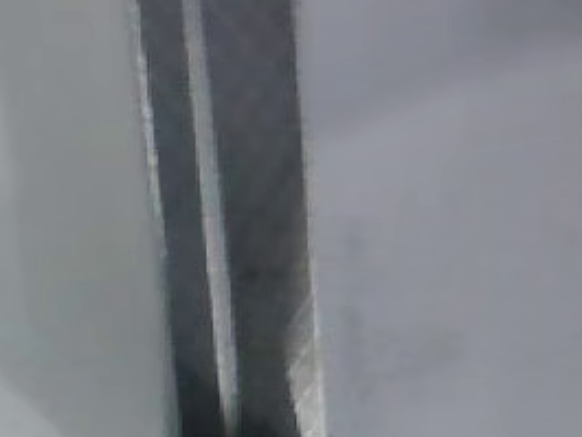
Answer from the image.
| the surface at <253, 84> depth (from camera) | 112 mm |
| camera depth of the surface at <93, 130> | 114 mm |
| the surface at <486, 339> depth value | 125 mm |
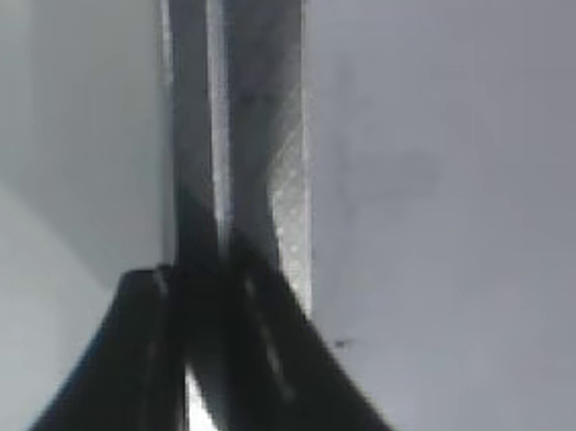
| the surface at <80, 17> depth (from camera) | 115 mm |
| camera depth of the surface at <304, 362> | 97 mm |
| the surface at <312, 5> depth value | 116 mm |
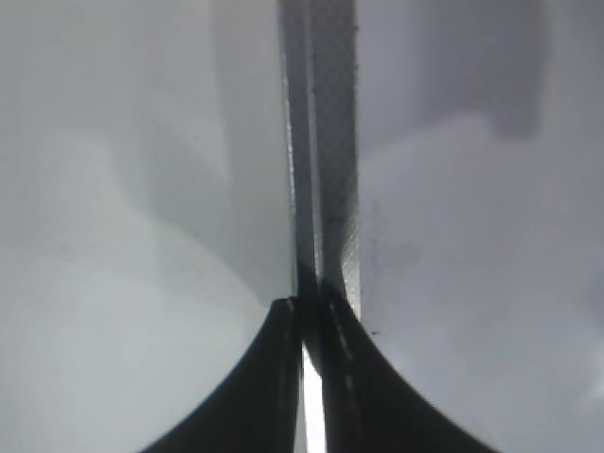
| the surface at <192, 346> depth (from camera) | 133 mm |
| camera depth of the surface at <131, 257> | 124 mm |
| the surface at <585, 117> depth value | 118 mm |
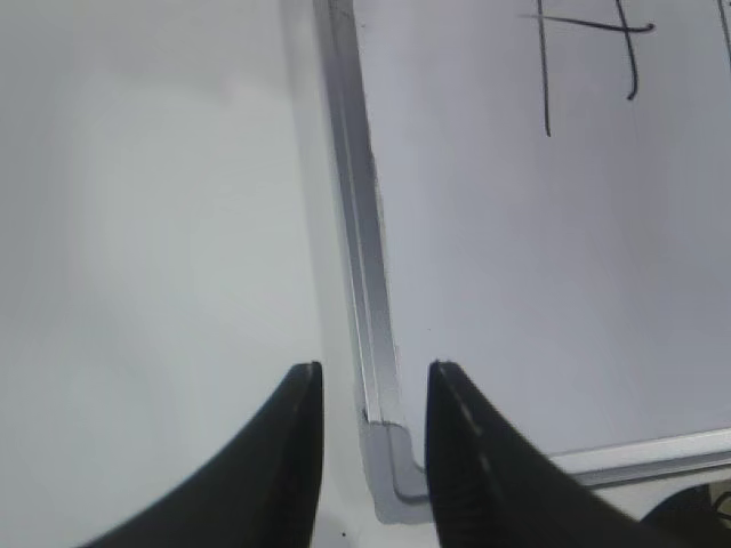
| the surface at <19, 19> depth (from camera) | 255 mm |
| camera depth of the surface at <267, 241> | 266 mm |
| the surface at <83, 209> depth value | 259 mm |
